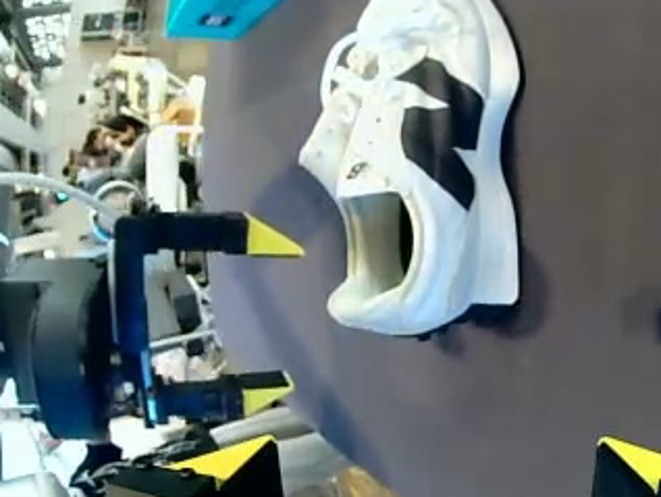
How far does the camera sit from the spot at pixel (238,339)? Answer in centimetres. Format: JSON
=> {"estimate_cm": 89.3}
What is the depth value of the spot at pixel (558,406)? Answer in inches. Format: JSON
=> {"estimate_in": 10.2}
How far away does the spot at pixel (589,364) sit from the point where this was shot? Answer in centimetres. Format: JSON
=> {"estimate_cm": 23.7}
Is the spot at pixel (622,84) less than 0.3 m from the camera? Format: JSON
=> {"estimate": true}
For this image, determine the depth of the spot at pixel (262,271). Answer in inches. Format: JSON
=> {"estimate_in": 27.8}
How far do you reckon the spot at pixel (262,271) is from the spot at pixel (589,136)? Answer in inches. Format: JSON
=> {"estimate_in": 21.9}
